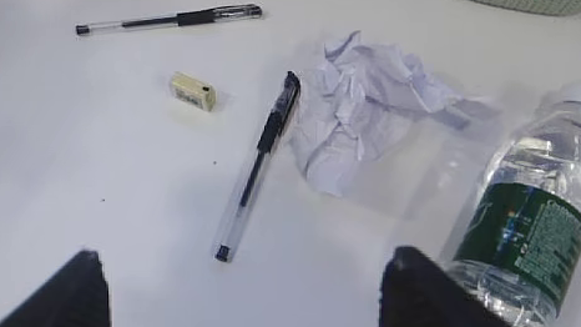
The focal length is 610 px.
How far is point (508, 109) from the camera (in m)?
0.44
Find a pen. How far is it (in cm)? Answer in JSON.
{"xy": [237, 217], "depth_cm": 41.5}
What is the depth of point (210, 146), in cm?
44.2
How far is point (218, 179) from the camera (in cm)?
43.0
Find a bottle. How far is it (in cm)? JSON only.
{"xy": [516, 255], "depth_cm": 32.8}
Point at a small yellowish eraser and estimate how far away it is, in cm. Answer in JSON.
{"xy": [187, 89], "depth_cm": 44.3}
